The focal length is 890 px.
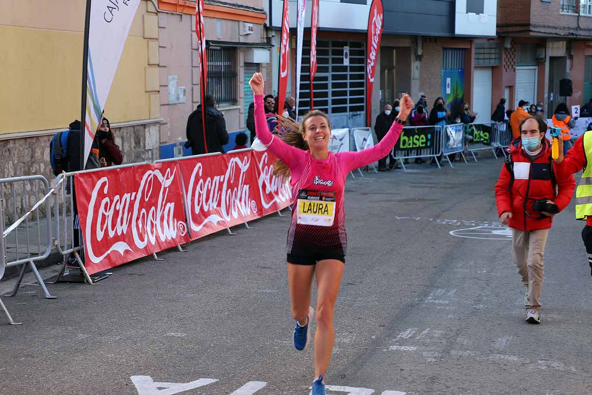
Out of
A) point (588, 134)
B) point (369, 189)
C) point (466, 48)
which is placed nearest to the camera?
point (588, 134)

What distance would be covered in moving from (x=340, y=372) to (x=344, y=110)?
22.6 metres

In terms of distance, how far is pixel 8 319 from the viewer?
7.58 meters

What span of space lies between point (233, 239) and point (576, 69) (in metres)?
33.6

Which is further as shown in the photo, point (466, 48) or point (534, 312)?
point (466, 48)

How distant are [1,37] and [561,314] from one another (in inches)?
370

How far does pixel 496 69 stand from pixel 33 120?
2522 centimetres

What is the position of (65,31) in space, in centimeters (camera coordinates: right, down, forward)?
(-393, -282, 1509)

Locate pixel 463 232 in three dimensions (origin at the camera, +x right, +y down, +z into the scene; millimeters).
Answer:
(2427, 509, 12827)

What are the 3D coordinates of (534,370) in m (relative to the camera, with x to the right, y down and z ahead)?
(1.64, 1.19, 6.10)

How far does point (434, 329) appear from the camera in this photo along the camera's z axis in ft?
24.0

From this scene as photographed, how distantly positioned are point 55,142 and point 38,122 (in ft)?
12.8

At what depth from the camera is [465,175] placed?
73.1ft

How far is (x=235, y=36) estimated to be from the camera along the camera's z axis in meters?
22.6

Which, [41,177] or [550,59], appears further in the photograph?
[550,59]

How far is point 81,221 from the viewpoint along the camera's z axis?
925 centimetres

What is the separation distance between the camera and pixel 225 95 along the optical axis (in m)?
22.8

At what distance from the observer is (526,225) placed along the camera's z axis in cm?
762

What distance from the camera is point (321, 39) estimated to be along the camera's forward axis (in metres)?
26.7

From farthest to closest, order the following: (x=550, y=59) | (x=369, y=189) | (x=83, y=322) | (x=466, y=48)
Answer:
1. (x=550, y=59)
2. (x=466, y=48)
3. (x=369, y=189)
4. (x=83, y=322)

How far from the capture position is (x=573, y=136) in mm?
30122

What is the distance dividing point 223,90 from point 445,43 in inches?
488
